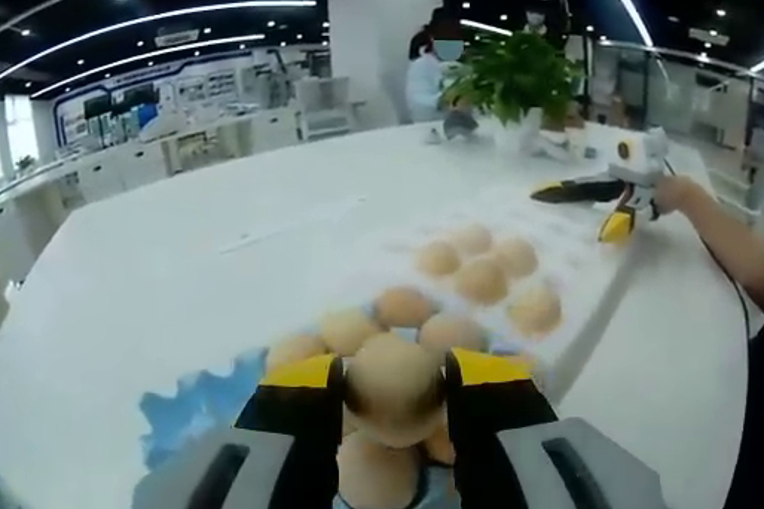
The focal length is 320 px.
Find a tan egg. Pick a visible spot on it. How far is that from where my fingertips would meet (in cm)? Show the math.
Where the fingertips would meet: pixel (380, 329), depth ≈ 12.4 cm
Tan egg: pixel (399, 305), depth ≈ 22.0 cm
Ahead = object depth − fingertip depth = 22.0 − 12.4 = 9.6 cm
Right of the fingertips ≈ 1.2 cm
Down from the fingertips ≈ 2.0 cm
Total distance = √(ahead² + right² + down²) = √(9.6² + 1.2² + 2.0²) = 9.9 cm
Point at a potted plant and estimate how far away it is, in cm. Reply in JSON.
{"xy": [515, 79], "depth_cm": 67.0}
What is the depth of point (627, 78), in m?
4.07
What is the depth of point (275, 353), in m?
0.18
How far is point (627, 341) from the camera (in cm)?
19.6
